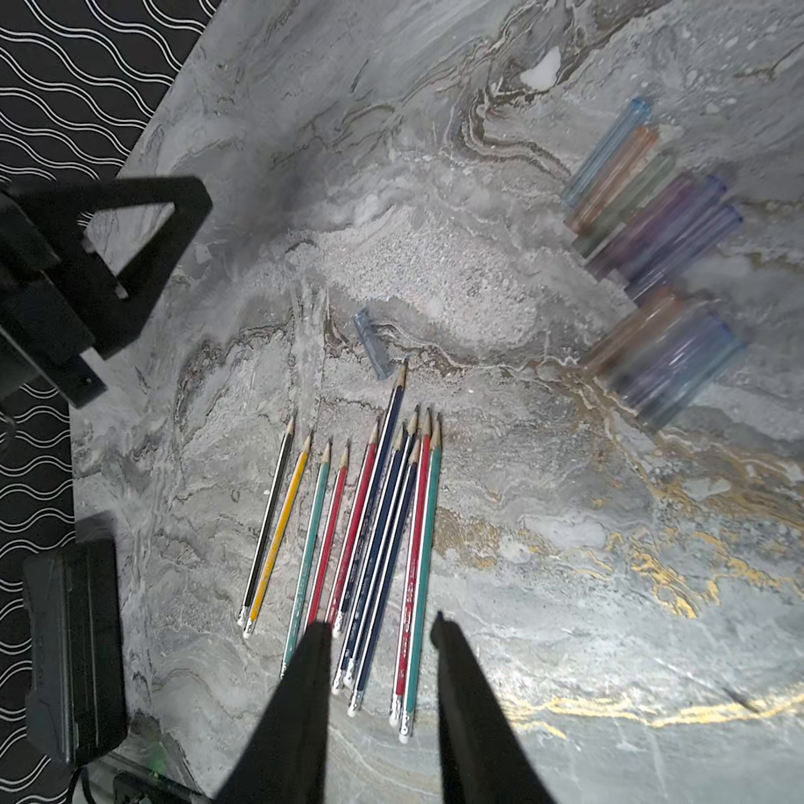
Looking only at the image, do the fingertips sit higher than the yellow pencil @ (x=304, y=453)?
no

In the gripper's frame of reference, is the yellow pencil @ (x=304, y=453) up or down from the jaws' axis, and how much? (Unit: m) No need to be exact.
down: 0.10 meters

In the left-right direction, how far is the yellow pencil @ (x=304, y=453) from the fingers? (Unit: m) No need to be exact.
left: 0.07 meters

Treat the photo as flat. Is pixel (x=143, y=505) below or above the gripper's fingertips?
above

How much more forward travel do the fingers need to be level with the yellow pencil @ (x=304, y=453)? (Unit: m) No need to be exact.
about 0.23 meters

